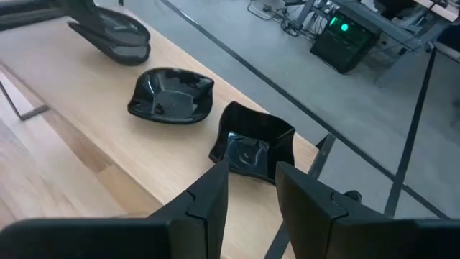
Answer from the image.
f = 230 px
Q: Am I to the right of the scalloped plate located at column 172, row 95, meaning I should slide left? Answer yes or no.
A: Yes
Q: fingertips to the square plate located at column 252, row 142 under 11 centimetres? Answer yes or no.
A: No
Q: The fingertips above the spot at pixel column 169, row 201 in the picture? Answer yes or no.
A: Yes
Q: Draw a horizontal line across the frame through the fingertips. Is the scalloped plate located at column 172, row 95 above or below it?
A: Above
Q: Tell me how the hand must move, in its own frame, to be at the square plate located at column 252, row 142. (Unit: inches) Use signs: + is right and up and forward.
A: (1, -2, 5)
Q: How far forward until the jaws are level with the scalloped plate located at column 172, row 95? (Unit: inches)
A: 7
